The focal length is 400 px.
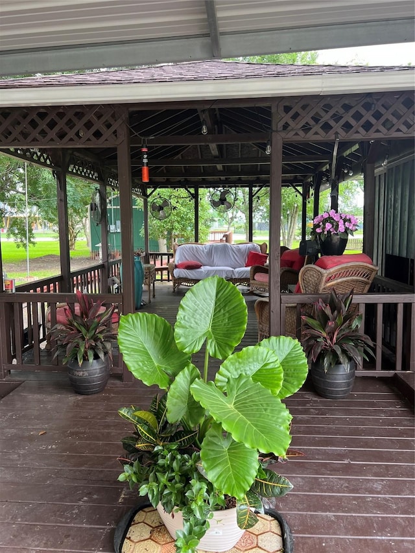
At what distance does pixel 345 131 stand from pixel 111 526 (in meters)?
3.13

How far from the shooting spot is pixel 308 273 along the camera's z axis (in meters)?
3.72

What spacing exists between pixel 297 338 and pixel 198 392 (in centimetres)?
227

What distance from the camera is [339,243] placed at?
4.06m

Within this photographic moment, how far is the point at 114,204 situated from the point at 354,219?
860cm

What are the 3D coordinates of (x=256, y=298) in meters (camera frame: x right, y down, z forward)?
(0.93, 0.42, 7.62)

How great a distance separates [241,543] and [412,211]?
3.34 m

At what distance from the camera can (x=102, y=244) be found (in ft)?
21.8

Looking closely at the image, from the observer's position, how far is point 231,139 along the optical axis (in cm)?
435

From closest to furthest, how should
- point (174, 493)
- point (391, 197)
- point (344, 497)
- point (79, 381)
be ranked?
point (174, 493)
point (344, 497)
point (79, 381)
point (391, 197)

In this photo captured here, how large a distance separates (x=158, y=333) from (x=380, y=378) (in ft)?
8.58

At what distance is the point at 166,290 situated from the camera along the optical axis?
893 cm

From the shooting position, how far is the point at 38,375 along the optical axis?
3775 millimetres

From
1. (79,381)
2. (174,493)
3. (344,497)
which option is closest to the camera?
(174,493)

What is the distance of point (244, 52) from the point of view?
172 centimetres

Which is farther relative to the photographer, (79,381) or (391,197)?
(391,197)

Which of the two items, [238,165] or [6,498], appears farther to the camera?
[238,165]

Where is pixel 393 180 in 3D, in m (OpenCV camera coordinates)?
(1.99, -1.03, 4.30)

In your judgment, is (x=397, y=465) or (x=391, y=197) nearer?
(x=397, y=465)

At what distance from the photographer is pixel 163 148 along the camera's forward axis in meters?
6.66

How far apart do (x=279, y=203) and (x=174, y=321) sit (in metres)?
2.72

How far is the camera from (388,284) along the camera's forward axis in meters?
4.25

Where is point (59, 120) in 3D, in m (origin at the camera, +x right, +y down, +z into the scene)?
(-1.22, -1.29, 3.32)
